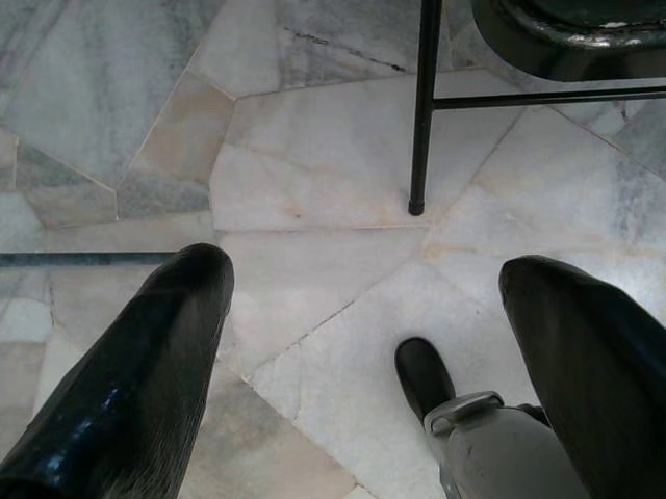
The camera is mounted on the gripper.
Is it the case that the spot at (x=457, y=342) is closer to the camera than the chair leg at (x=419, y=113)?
no

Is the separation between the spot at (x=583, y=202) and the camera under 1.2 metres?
yes

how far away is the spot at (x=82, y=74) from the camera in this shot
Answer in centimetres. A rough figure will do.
75 centimetres

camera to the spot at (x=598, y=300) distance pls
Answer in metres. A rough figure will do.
0.07 metres

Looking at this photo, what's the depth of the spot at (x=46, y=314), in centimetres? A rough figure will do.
71 centimetres

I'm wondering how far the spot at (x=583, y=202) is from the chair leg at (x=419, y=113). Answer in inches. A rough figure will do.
12 inches

